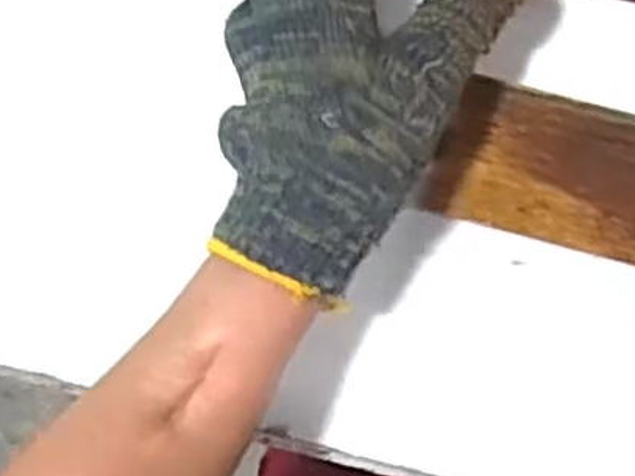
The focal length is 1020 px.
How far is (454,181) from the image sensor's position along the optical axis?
1.253 ft

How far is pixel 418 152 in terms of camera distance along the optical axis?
32.7 cm

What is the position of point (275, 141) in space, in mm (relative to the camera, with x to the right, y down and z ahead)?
(-13, -31, 325)

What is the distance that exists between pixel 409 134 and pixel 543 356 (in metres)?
0.122

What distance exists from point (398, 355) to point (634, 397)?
9.1 cm

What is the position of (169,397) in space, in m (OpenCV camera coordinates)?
(-0.047, 0.051, 0.328)

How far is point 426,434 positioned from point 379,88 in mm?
152

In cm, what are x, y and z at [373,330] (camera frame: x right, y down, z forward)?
(2.2, 3.6, 40.1)

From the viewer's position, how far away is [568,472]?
40.0 cm

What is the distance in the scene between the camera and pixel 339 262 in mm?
333

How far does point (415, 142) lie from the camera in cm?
32.6

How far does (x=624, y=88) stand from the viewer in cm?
38.5

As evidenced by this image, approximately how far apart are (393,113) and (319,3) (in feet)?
0.141

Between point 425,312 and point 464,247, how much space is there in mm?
30

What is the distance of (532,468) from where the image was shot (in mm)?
401

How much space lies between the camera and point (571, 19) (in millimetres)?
392

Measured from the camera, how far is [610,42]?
1.277 feet
